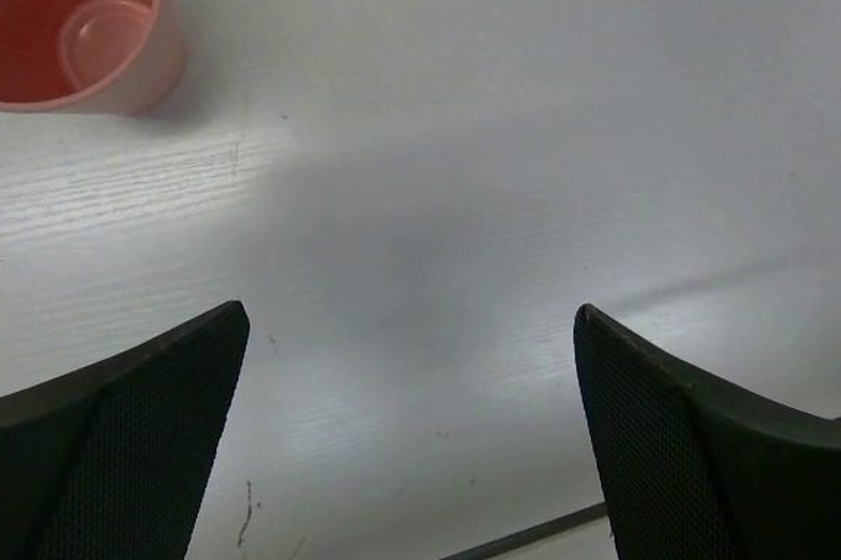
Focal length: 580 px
Which way should I jog the tool to line it up with the red cup, left or right? Reply in plain English. To bring the tool in line with the red cup, nudge it left.
How far should I advance the hand so its fingertips are level with the red cup? Round it. Reply in plain English. Along the gripper's pointing direction, the red cup lies ahead of the fingertips by 18cm.
